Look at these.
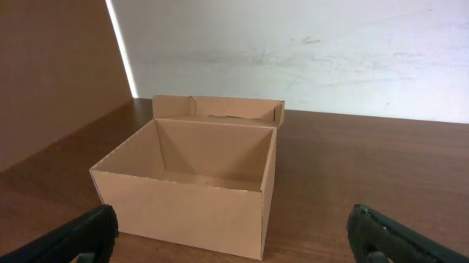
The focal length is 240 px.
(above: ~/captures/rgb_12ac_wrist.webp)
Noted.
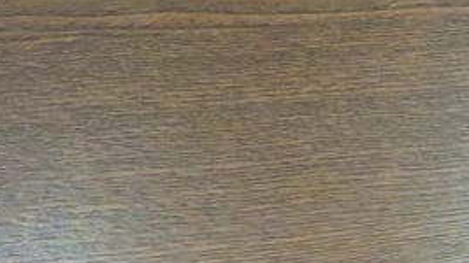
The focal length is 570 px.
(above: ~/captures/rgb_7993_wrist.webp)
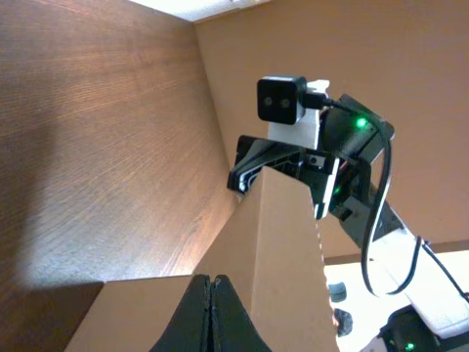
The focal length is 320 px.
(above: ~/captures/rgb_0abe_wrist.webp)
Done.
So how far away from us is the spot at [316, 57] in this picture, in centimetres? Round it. The depth is 85 cm.
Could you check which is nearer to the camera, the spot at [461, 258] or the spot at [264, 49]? The spot at [264, 49] sits closer.
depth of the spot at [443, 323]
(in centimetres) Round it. 43 cm from the camera.
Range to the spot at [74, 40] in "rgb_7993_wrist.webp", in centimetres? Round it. Estimated at 18 cm.
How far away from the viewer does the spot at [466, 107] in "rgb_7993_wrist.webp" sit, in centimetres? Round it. Roughly 18 cm.
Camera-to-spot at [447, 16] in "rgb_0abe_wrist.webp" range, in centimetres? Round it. Close to 79 cm.
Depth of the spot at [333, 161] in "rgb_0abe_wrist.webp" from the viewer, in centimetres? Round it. Approximately 30 cm.
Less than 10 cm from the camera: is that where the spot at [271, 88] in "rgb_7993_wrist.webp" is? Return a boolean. false
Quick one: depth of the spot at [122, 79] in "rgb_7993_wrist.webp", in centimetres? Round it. Maybe 19 cm.
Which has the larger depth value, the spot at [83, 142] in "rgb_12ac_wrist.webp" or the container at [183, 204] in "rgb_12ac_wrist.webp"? My answer is the spot at [83, 142] in "rgb_12ac_wrist.webp".
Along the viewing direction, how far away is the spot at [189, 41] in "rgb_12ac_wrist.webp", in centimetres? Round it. The spot at [189, 41] in "rgb_12ac_wrist.webp" sits about 62 cm away.
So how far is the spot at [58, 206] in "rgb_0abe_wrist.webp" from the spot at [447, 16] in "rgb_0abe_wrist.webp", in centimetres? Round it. approx 95 cm
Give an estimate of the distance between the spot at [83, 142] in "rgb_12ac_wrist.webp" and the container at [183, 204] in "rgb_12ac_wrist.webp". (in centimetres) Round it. Best guess: 39 cm.
